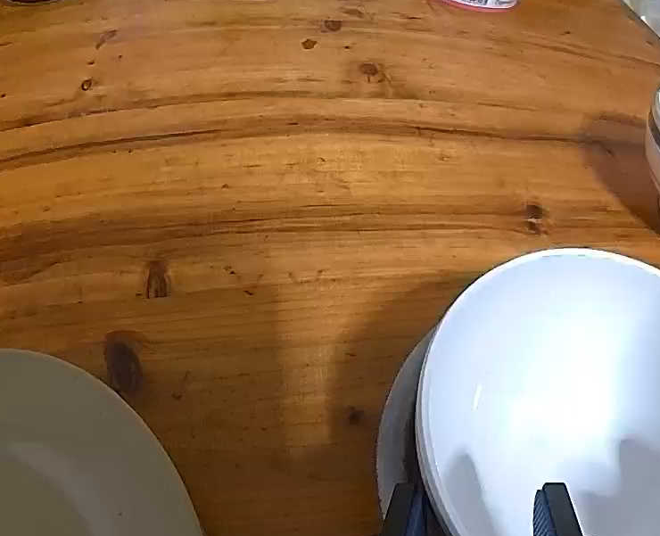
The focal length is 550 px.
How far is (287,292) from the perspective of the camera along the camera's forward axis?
0.694 feet

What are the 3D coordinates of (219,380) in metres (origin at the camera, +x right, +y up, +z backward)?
(-0.039, -0.037, -0.187)

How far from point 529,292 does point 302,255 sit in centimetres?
10.2

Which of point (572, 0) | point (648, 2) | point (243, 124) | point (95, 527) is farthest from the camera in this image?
point (648, 2)

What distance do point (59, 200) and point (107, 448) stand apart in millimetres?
147

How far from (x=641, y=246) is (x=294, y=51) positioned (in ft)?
0.775

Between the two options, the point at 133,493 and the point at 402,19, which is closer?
the point at 133,493

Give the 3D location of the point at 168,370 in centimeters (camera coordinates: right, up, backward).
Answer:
(-5.9, -3.4, -18.8)

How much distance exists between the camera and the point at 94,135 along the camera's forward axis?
27.0 centimetres

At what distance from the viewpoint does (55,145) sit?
0.868 ft

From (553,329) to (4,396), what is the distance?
6.70 inches

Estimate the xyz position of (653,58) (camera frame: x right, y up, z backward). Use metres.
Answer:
(0.278, 0.208, -0.416)

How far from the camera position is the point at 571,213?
0.255m

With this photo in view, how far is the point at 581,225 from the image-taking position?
0.820 ft

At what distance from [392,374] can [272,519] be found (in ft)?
0.220

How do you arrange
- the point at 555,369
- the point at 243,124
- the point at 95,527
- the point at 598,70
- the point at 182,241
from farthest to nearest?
1. the point at 598,70
2. the point at 243,124
3. the point at 182,241
4. the point at 555,369
5. the point at 95,527

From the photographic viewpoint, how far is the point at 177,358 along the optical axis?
0.191 meters

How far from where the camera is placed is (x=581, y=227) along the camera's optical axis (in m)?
0.249

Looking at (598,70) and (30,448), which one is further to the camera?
(598,70)

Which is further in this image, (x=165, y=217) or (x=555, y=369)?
(x=165, y=217)

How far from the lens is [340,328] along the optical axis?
20.3 centimetres

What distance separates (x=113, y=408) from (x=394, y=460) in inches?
3.10

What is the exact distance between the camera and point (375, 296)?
0.213m
